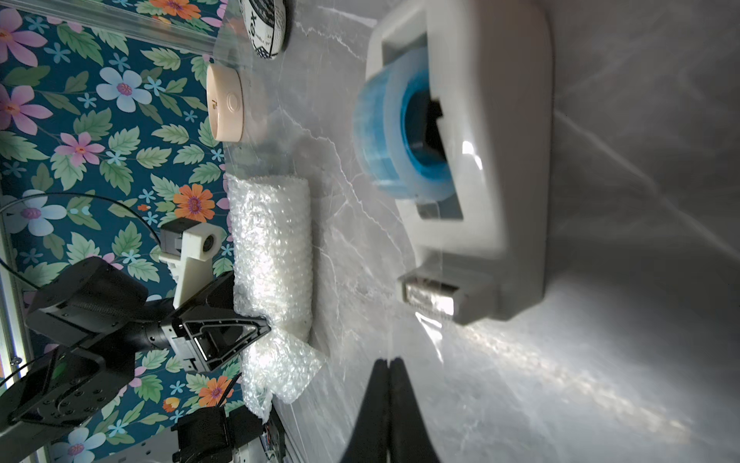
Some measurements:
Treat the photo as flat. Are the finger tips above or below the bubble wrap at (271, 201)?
below
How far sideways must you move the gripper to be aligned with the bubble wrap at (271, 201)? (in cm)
9.5 centimetres left
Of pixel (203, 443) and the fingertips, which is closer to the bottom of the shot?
pixel (203, 443)
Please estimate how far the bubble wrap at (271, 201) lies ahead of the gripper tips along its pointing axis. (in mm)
147 millimetres
